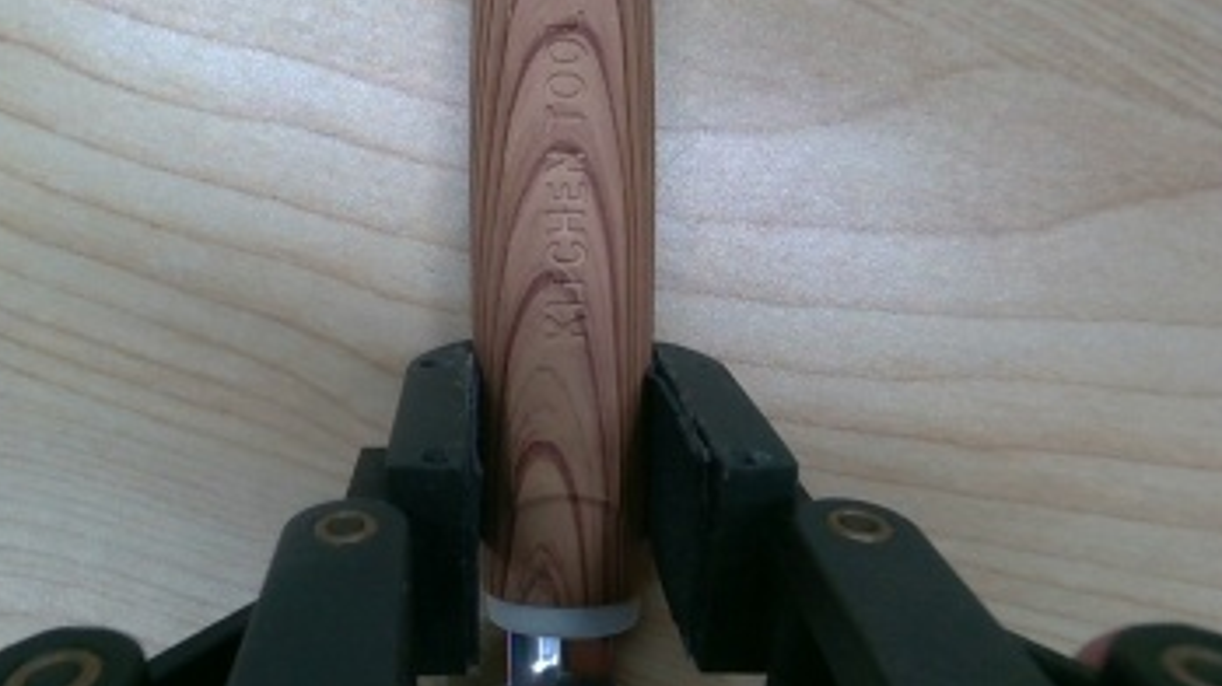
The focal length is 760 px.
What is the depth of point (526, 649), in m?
0.088
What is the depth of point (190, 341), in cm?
10.9
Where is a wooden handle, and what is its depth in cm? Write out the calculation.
Position in the image: (561, 29)
Endpoints: (474, 301), (649, 301)
Span in the image = 649 - 474 = 175 px
True span: about 2.0 cm
Distance = focal length * true span / span in the image = 760 * 2.0 / 175 = 8.7 cm
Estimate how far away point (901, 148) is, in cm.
10.8
